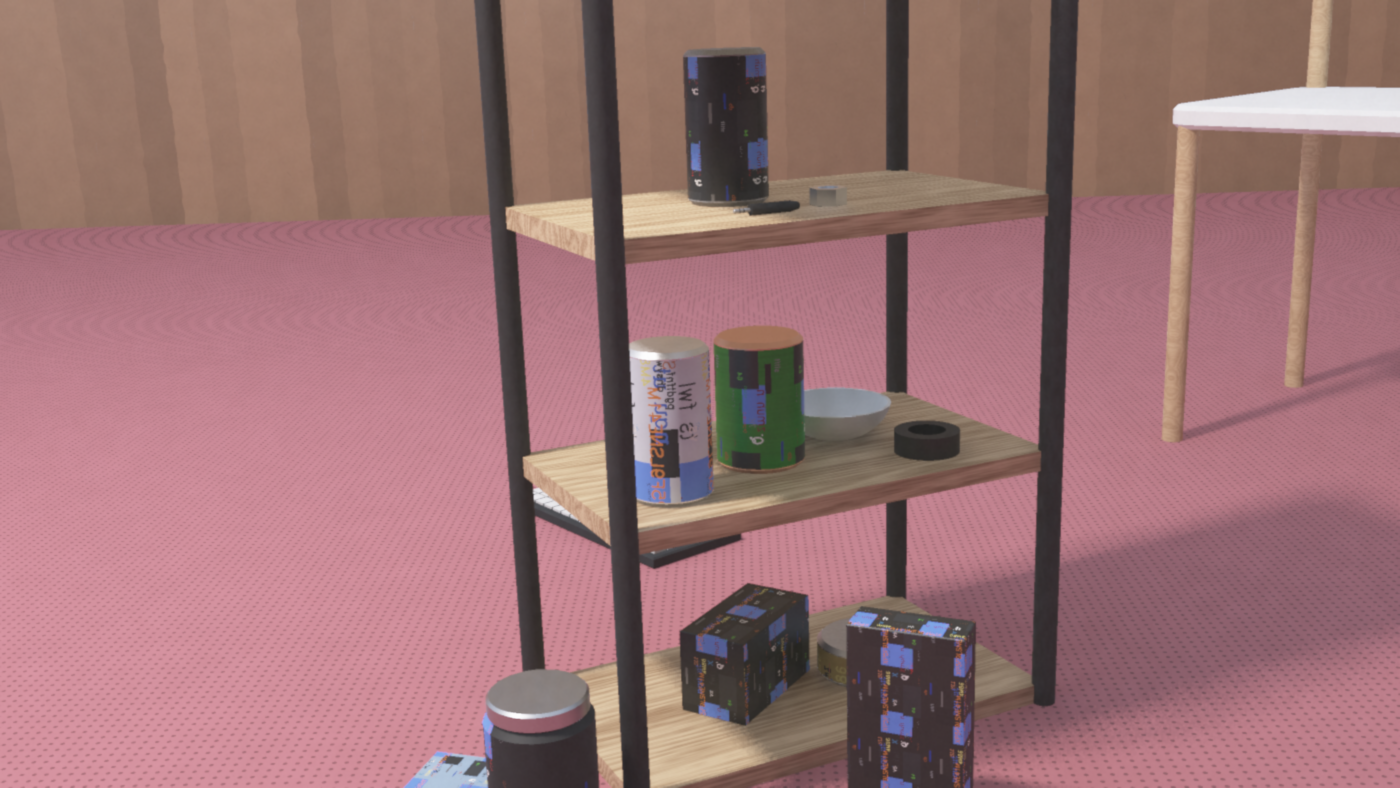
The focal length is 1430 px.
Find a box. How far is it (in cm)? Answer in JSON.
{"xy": [744, 653], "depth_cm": 119.0}
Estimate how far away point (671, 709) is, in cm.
124.1
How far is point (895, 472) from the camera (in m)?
1.164
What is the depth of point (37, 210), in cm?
454.8
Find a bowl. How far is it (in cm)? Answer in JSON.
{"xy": [843, 406], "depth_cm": 130.7}
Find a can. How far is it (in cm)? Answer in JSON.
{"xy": [672, 420], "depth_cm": 107.8}
